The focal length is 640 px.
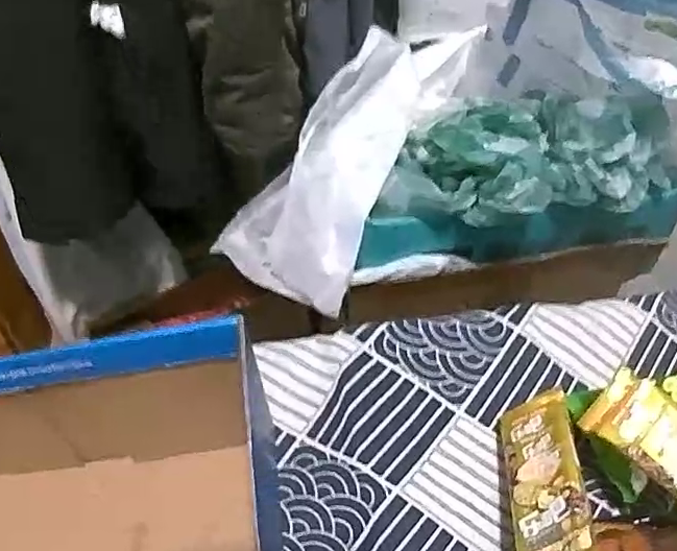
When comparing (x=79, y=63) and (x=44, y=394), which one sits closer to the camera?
(x=44, y=394)

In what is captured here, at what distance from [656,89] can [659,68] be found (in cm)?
2.2

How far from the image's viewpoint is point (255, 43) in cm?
48.8

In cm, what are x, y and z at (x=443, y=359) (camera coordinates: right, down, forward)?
(6.8, 5.3, 40.4)

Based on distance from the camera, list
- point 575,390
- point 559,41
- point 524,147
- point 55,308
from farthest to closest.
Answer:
point 55,308
point 559,41
point 524,147
point 575,390

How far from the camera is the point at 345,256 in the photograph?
0.523 m

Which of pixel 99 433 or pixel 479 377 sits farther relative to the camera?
pixel 479 377

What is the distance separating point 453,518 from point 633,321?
0.656 feet

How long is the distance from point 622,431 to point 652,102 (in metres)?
0.315

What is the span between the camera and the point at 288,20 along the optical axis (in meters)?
0.495

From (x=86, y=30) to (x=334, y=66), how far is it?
0.216 m

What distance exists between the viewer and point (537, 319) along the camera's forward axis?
0.420 meters

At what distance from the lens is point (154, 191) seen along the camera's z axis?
59.9 centimetres

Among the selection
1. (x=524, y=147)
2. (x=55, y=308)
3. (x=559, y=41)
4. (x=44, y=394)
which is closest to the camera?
(x=44, y=394)

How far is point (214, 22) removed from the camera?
18.48 inches

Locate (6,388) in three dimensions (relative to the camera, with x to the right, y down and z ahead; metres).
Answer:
(-0.181, 0.055, 0.312)

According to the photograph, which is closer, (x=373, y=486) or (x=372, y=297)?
(x=373, y=486)

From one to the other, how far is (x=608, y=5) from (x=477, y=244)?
0.779 ft

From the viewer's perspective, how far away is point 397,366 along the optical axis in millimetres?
400

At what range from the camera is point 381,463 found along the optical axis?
1.141 ft

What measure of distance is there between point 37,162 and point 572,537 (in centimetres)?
51.6

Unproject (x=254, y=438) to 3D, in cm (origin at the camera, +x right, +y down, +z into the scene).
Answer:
(-3.7, 7.0, 26.9)

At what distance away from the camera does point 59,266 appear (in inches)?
27.70
